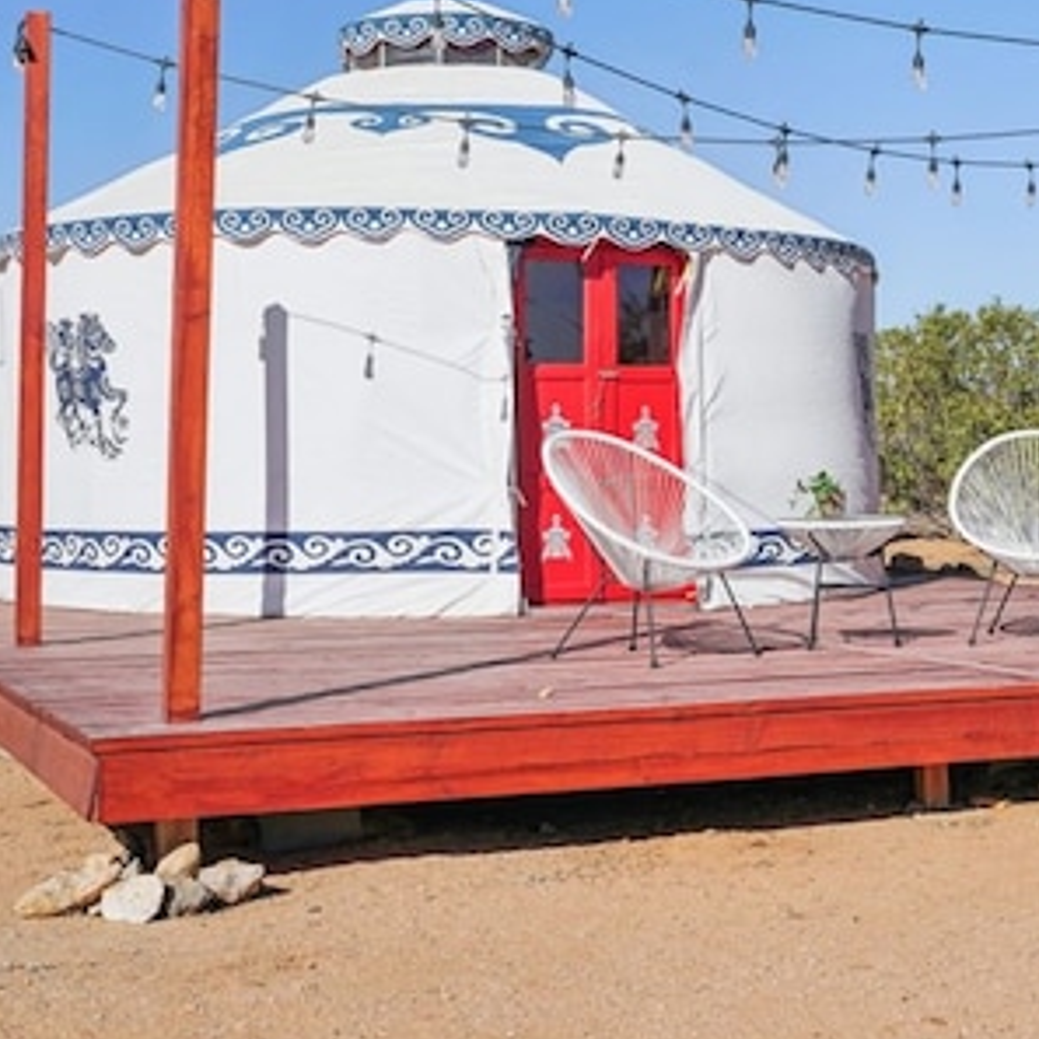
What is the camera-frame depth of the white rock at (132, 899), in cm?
416.8
